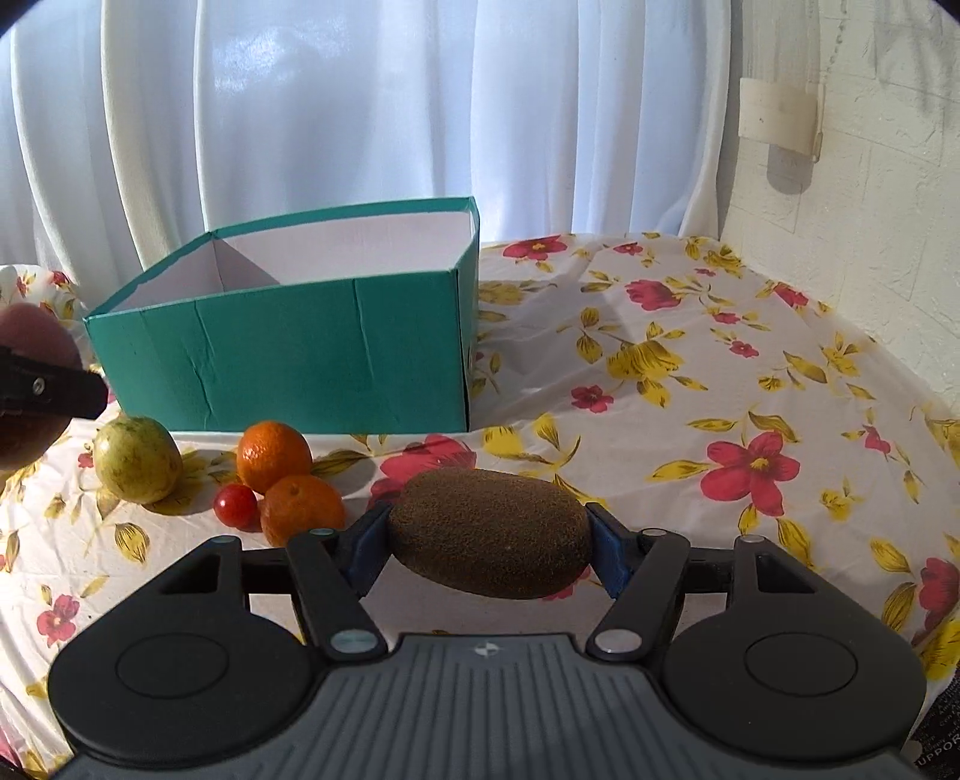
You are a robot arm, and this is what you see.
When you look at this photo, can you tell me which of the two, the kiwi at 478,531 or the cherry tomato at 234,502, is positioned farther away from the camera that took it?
the cherry tomato

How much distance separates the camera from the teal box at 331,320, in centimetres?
23.1cm

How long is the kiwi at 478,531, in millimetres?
56mm

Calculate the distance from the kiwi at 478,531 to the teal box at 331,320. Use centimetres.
16.4cm

